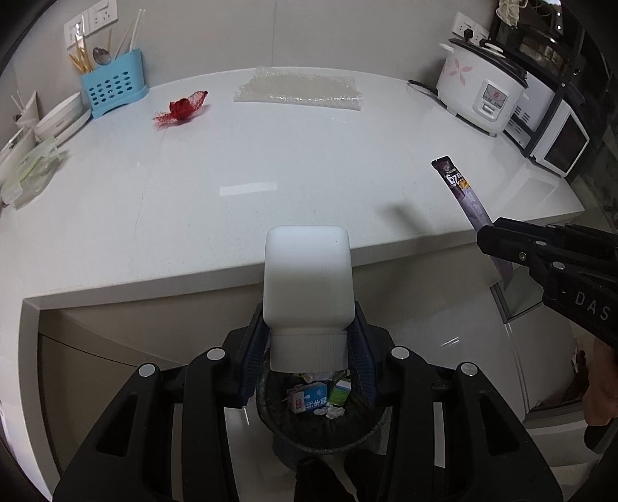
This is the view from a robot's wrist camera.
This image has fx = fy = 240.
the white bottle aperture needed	38 millimeters
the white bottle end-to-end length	67 millimeters
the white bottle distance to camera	103 millimeters
